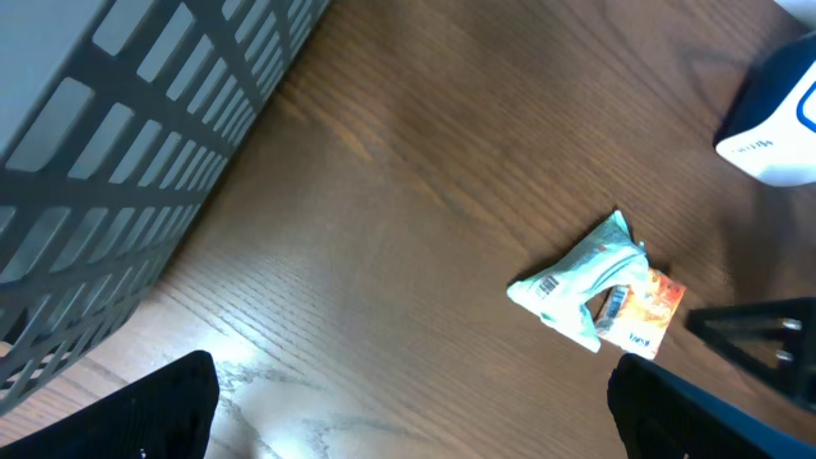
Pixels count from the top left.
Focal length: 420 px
What distance along the pointing axis separates the jaws from the grey slatted basket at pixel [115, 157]?
roughly 6.9 centimeters
What is the projected distance from the fingertips to the orange packet along the approach direction?
roughly 21.9 centimeters
Up or down, in the image from the gripper's camera, to point the fingers at the grey slatted basket?
up
If I wanted my jaws lined up with the orange packet, how far would I slide sideways?
right: 19.5 centimeters
From the jaws, how far left or right is the grey slatted basket?
left: 10.2 centimeters
